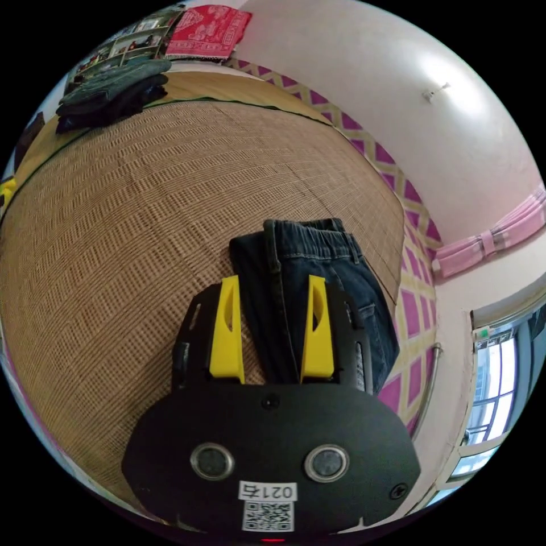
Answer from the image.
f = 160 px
Okay, pixel [289, 373] versus pixel [286, 141]: which one's closer to the camera? Answer in a sentence.
Between pixel [289, 373] and pixel [286, 141], the one closer to the camera is pixel [289, 373].
I'm trying to figure out if pixel [373, 171] or pixel [196, 208] is closer to the camera. Which? Answer in a sentence.
When pixel [373, 171] and pixel [196, 208] are compared by distance to the camera, the closer is pixel [196, 208].
what is distance of pixel [132, 276] to the camera
Answer in a sentence.
Pixel [132, 276] is at a depth of 14.0 cm.
